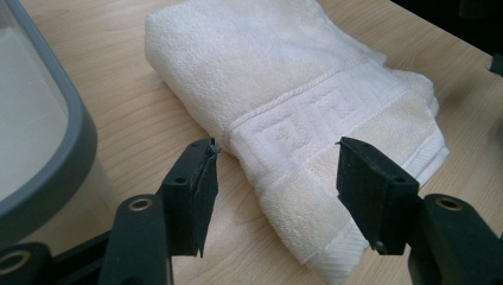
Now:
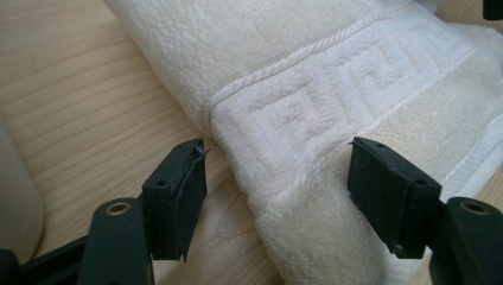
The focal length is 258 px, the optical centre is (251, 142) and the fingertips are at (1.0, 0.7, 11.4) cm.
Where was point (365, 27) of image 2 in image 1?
[329, 78]
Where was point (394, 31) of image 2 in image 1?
[349, 79]
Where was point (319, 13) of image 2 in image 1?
[297, 70]
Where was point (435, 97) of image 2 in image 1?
[377, 123]
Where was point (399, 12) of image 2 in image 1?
[354, 65]
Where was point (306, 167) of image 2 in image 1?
[292, 167]
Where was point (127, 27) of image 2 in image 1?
[168, 82]
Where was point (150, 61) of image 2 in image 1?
[185, 103]
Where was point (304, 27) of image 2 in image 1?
[287, 80]
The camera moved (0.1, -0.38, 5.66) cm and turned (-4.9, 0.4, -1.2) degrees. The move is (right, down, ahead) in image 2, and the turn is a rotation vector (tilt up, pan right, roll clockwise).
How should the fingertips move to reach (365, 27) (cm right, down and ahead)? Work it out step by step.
Match in image 1: (329, 78)
Lens distortion: small
With the camera's turn undone = (329, 78) rotated by (4.9, -0.4, 1.2) degrees = (331, 56)
Disparity in x = 331 − 365 = -34 px
Pixels from centre = 331 − 251 = 80 px
Depth = (focal length × move right − pixels from centre × move ahead) / disparity = (258 × 0.1 − 80 × 5.66) / (-34) = (25.8 − 452.8) / (-34) = -427 / (-34) = 12.6 cm
Right of the camera = (x − centre x) × depth / focal length = (365 − 251) × 12.6 / 258 = 5.6 cm
Down from the camera = (y − centre y) × depth / focal length = (27 − 142) × 12.6 / 258 = -5.6 cm
From the fingertips = (right, down, depth) − fingertips = (5.6, -5.6, 12.6) − (1.0, 0.7, 11.4) = (4.6, -6.3, 1.2) cm
Between the fingers? no
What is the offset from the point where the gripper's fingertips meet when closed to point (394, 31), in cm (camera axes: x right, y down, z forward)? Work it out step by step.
Match in image 1: (349, 79)
Lens distortion: small
With the camera's turn undone = (349, 79) rotated by (4.9, -0.4, 1.2) degrees = (351, 57)
Disparity in x = 351 − 394 = -43 px
Pixels from centre = 351 − 251 = 100 px
Depth = (focal length × move right − pixels from centre × move ahead) / disparity = (258 × 0.1 − 100 × 5.66) / (-43) = (25.8 − 566) / (-43) = -540.2 / (-43) = 12.6 cm
Right of the camera = (x − centre x) × depth / focal length = (394 − 251) × 12.6 / 258 = 7.0 cm
Down from the camera = (y − centre y) × depth / focal length = (31 − 142) × 12.6 / 258 = -5.4 cm
From the fingertips = (right, down, depth) − fingertips = (7.0, -5.4, 12.6) − (1.0, 0.7, 11.4) = (6.0, -6.1, 1.2) cm
Between the fingers? no
